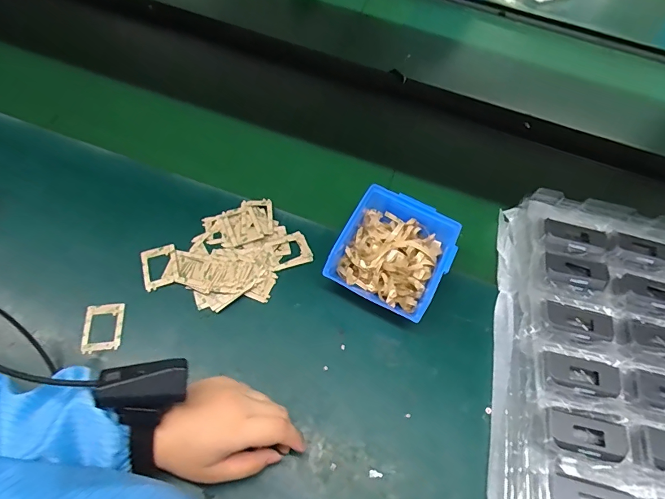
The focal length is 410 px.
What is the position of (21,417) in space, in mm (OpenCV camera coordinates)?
(-251, 135, 331)

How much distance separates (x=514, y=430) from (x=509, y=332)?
105 millimetres

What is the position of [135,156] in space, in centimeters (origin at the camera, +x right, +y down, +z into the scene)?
(-40.0, -18.8, 83.5)

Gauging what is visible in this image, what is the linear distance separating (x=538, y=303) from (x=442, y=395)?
0.509ft

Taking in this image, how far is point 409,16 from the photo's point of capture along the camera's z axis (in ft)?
2.724

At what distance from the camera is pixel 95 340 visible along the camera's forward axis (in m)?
0.468

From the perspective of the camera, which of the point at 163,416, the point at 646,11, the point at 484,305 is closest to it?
the point at 163,416

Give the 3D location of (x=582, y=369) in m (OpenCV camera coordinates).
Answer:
(0.264, 0.127, 0.435)

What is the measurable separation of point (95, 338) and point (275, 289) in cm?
20.9

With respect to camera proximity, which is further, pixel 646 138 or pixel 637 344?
pixel 646 138

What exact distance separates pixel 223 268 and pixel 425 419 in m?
0.285

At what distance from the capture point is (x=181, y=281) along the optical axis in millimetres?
495

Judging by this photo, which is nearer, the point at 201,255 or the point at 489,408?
the point at 489,408

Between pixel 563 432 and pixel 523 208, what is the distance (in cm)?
28.1

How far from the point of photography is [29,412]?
0.336 metres

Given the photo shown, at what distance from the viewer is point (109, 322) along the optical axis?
18.52 inches

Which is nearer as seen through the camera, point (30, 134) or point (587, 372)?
point (587, 372)

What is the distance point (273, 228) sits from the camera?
0.530m

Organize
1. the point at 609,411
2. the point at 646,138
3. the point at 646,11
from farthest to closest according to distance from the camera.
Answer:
the point at 646,11 > the point at 646,138 > the point at 609,411

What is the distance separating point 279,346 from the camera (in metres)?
0.472

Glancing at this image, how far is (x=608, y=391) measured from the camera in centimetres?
42.2

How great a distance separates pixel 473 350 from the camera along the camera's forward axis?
481 millimetres

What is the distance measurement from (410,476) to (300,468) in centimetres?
11.1
